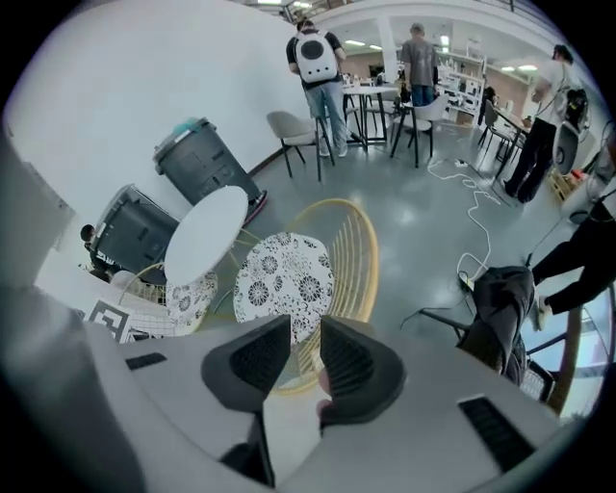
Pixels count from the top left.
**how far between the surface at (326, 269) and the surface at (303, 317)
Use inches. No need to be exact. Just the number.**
7

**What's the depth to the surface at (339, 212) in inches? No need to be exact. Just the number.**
46

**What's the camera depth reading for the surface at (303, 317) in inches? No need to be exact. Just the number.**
17

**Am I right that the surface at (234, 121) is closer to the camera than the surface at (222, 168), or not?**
no

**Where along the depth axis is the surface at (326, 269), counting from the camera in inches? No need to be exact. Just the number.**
18

